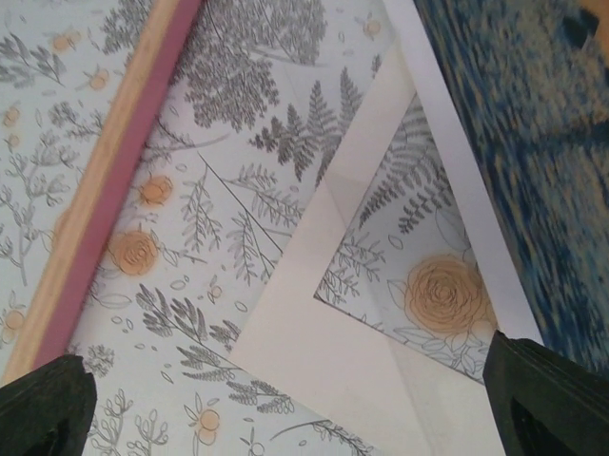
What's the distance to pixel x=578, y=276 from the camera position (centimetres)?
20.1 centimetres
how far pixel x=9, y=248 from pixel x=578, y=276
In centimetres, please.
32.3 centimetres
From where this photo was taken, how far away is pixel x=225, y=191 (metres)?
0.237 metres
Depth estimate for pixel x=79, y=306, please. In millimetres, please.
230 millimetres
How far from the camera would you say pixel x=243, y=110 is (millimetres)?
246 millimetres
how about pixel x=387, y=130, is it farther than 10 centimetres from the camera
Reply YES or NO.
YES
